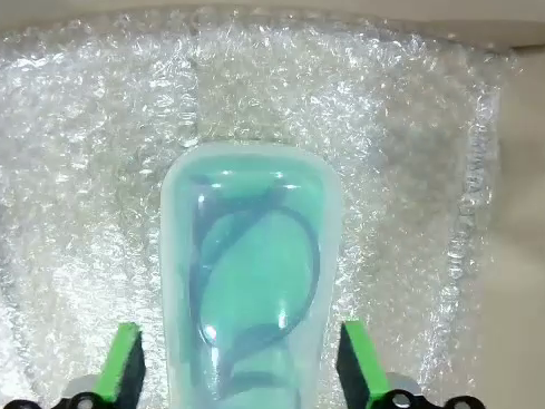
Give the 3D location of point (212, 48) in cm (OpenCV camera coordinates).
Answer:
(-2.1, -5.5, 13.4)

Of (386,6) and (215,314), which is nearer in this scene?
(386,6)

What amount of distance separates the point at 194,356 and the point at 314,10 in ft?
0.424

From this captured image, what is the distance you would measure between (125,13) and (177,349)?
12.2cm

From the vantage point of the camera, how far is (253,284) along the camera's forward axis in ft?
0.449

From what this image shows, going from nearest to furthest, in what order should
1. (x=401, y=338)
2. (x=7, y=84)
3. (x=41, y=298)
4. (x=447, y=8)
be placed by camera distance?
(x=447, y=8) → (x=7, y=84) → (x=41, y=298) → (x=401, y=338)

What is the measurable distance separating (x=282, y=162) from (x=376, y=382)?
0.246 ft

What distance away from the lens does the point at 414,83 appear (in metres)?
0.147

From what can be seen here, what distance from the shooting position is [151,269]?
0.154 meters

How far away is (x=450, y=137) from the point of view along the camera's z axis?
0.502 ft

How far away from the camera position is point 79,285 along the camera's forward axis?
15.3 cm

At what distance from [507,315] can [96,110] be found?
18.5cm

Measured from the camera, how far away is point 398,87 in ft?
0.482

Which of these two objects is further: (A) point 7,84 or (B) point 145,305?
(B) point 145,305

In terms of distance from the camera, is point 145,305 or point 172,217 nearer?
point 172,217

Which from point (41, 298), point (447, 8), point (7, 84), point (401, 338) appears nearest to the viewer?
point (447, 8)

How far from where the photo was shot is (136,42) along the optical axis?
5.13 inches

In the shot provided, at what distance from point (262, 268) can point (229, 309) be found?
1.9 centimetres

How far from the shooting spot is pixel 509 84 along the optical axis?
142 mm

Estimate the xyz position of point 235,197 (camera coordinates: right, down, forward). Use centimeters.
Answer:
(-1.2, -0.2, 13.0)

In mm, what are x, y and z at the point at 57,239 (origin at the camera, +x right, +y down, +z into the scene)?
(-87, 13, 146)

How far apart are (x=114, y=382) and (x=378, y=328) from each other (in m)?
0.120

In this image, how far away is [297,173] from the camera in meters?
0.134
